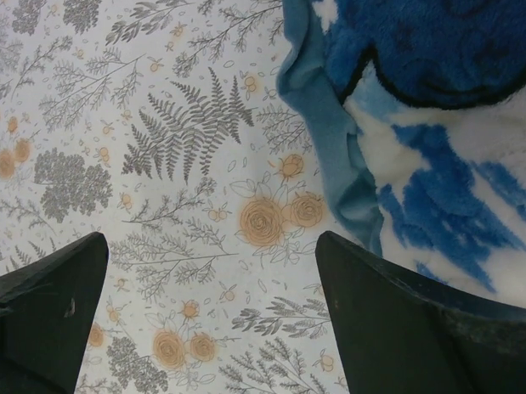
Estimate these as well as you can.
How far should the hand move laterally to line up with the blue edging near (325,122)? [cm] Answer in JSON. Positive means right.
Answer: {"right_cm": 6.5}
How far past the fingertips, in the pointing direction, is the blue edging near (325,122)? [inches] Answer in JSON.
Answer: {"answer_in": 3.3}
